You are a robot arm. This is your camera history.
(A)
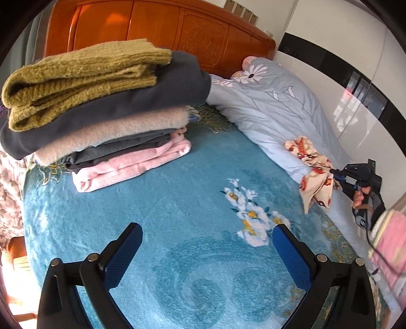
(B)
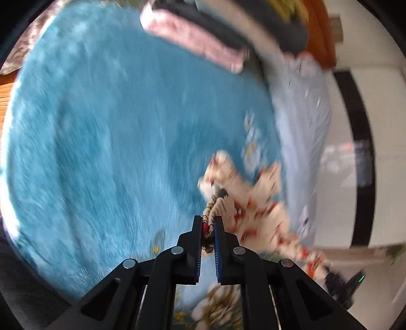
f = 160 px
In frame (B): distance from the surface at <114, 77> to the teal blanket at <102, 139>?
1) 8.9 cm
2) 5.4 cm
1) 8.9 cm
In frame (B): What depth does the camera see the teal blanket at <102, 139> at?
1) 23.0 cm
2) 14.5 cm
2) 14.5 cm
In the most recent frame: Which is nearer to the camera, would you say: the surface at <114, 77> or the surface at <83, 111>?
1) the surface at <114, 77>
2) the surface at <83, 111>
2) the surface at <83, 111>
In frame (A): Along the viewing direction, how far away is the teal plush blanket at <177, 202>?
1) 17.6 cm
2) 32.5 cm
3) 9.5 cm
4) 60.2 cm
2) 32.5 cm
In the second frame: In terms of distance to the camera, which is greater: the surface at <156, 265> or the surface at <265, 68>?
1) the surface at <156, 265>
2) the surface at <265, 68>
2) the surface at <265, 68>
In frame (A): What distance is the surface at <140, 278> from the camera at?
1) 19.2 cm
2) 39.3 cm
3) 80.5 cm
1) 19.2 cm
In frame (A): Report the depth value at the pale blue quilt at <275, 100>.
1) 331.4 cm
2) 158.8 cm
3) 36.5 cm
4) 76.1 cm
4) 76.1 cm
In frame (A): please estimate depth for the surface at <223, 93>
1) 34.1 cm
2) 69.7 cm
2) 69.7 cm
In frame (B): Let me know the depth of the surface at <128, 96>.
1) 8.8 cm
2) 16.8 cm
2) 16.8 cm
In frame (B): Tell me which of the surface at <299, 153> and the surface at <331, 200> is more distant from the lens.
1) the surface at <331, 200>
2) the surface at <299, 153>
1) the surface at <331, 200>
